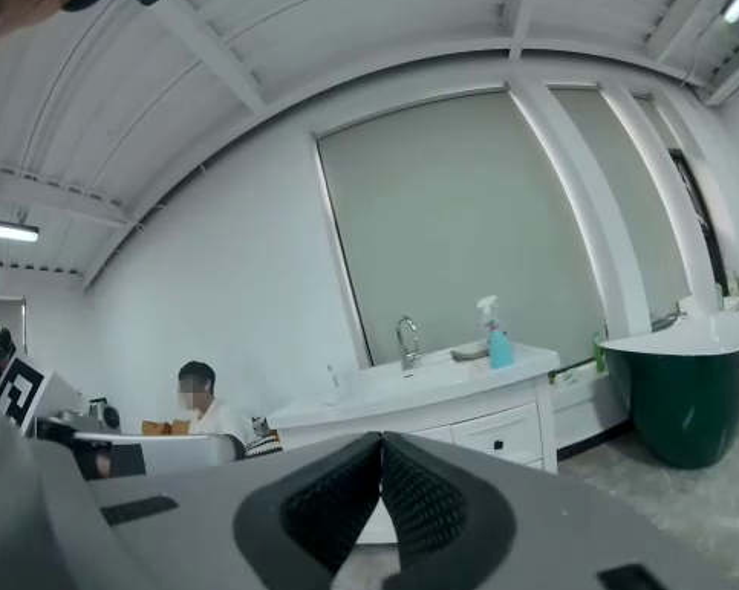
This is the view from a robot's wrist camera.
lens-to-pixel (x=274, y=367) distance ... 132 centimetres
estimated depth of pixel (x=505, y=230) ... 129 centimetres
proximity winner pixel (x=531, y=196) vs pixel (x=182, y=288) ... Pixel (x=531, y=196)
